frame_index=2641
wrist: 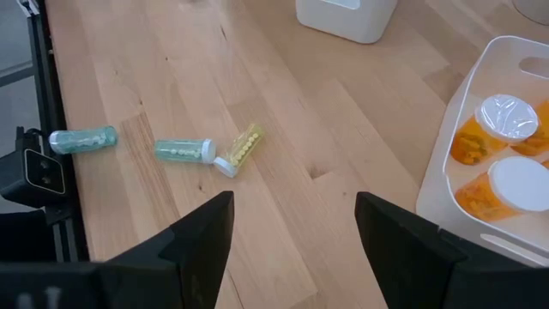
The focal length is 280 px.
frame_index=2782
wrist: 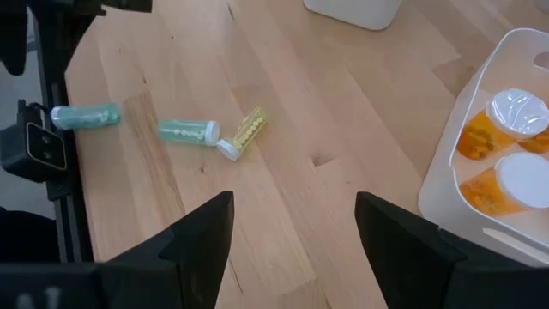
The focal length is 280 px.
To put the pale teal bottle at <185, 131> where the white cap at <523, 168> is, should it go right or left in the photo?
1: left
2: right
2

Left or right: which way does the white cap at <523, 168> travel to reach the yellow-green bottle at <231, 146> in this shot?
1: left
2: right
1

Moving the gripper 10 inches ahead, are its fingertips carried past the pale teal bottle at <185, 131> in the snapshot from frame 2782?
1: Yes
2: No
1

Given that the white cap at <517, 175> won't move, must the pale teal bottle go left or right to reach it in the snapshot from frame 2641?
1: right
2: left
1

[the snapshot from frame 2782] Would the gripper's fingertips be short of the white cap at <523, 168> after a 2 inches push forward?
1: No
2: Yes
2

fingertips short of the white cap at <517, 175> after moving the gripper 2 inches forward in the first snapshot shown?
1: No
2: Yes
2

